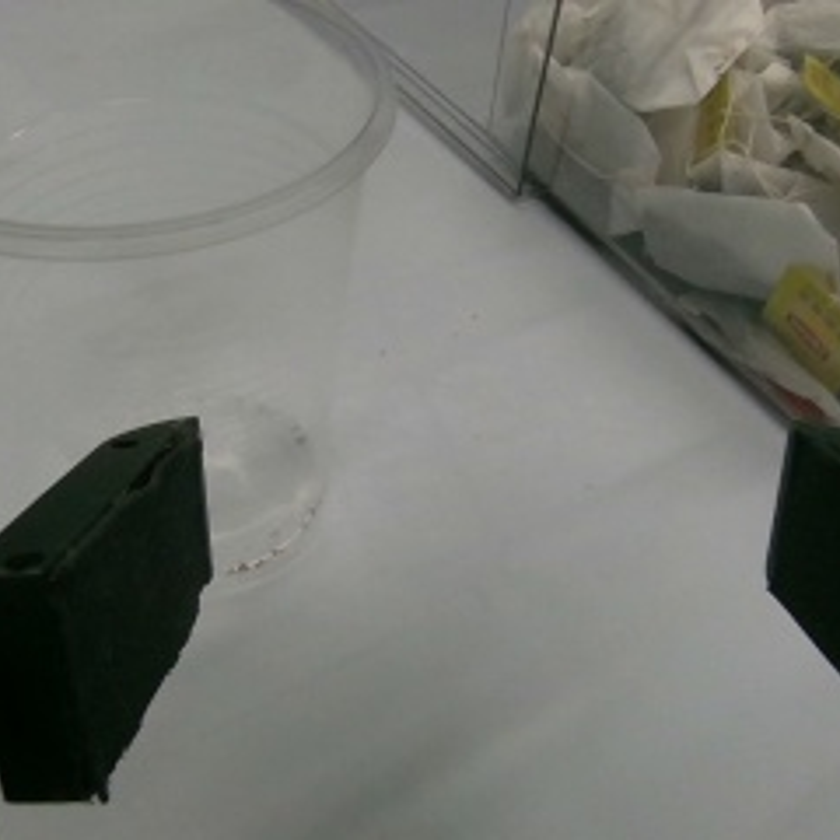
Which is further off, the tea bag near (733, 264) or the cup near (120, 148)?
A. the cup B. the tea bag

B

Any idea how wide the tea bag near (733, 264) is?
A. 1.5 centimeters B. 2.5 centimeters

B

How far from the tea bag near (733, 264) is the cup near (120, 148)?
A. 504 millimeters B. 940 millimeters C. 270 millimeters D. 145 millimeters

D

